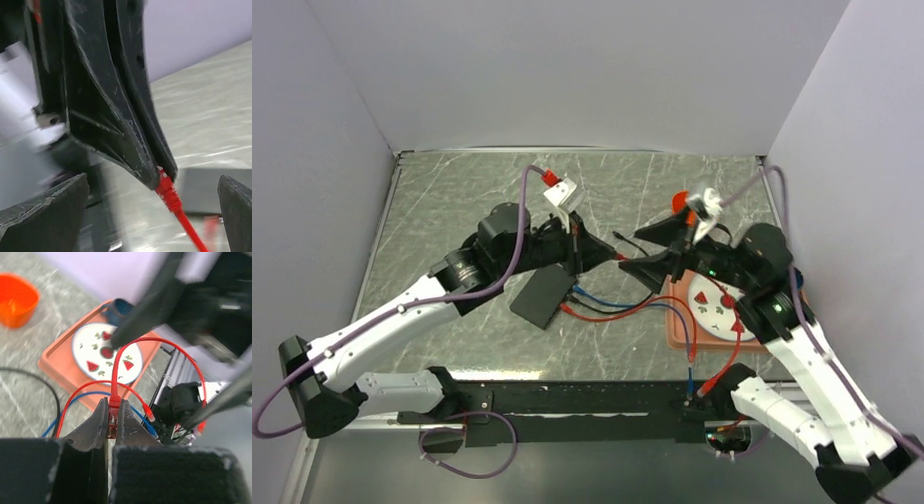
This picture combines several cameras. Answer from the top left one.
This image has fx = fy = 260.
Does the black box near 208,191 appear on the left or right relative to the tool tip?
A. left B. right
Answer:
B. right
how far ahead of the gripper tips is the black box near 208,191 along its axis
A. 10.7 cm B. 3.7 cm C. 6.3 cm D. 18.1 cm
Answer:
D. 18.1 cm
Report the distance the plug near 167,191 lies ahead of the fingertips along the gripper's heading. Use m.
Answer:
0.006 m
